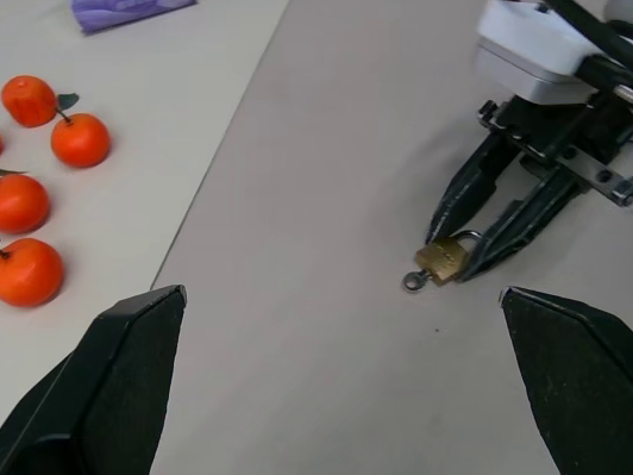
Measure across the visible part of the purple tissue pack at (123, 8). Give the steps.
Real span ≈ 9.5 cm
Edges: (73, 8), (177, 8)
Span in the image = 177 - 73 = 104 px
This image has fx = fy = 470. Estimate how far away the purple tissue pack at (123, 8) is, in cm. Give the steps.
Distance = focal length × real span / span in the image = 470 × 9.5 / 104 = 42.9 cm
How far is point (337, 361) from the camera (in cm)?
23.1
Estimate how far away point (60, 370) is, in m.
0.068
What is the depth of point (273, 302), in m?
0.255
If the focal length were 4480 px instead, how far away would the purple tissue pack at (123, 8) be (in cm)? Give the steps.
Distance = focal length × real span / span in the image = 4480 × 9.5 / 104 = 409.2 cm
